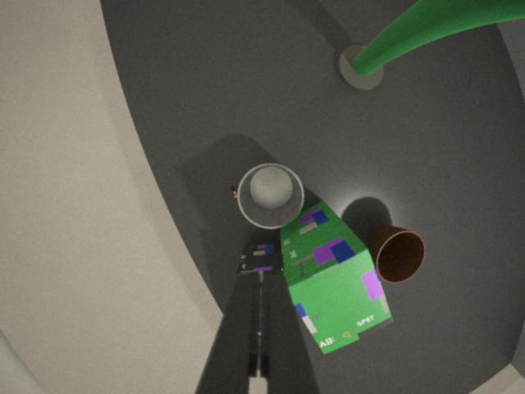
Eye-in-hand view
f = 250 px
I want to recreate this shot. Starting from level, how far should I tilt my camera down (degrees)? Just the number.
79
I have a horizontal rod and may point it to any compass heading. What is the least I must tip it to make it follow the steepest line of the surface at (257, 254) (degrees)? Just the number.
90
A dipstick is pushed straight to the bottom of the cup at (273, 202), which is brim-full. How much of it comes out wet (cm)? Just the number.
8.8
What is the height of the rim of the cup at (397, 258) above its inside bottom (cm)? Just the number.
9.7
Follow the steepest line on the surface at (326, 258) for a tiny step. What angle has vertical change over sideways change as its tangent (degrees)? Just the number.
90
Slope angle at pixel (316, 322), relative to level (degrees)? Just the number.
0
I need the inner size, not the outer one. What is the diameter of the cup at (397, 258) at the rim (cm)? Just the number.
9.3
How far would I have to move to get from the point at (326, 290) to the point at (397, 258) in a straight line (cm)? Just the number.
27.8
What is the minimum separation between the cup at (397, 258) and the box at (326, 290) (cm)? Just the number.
2.8
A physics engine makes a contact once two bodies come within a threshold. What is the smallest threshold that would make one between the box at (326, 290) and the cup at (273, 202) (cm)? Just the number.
1.8
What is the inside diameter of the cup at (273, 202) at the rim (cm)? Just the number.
9.2
